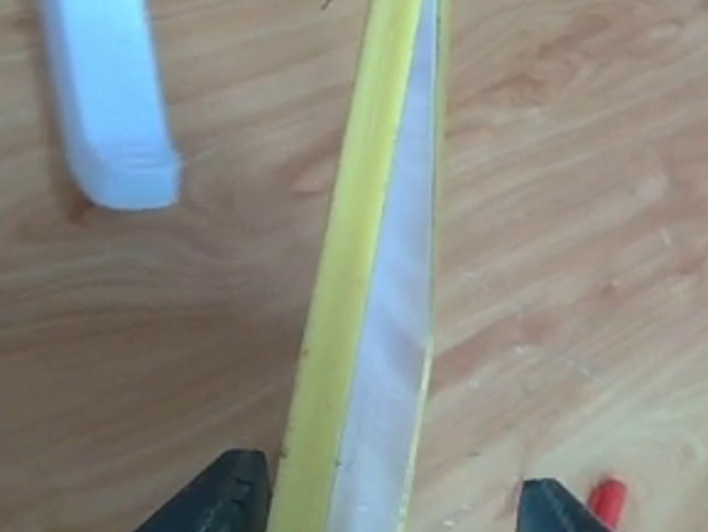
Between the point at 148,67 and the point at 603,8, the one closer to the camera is the point at 148,67.
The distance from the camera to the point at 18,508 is 33.5 cm.
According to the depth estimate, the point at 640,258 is 50.5 cm from the camera.
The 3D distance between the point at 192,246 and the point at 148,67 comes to 6.3 cm.
